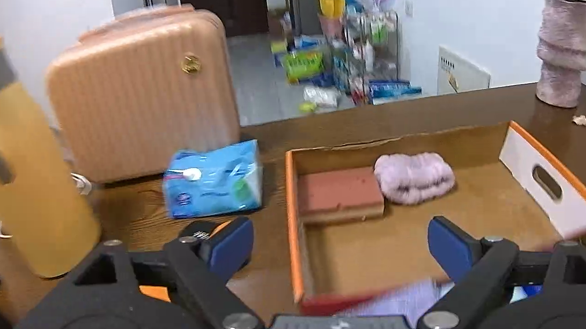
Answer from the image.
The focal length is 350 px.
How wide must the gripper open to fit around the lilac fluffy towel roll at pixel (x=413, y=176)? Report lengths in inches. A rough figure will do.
3 in
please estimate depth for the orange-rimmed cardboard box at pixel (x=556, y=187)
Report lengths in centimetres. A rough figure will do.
37 cm
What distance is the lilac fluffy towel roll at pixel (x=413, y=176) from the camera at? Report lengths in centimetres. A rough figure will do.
42 cm
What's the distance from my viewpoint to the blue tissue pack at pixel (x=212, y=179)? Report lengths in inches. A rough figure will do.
17 in
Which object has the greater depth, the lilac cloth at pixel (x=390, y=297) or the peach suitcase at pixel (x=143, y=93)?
The peach suitcase
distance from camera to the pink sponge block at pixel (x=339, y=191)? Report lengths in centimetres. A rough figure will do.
41 cm
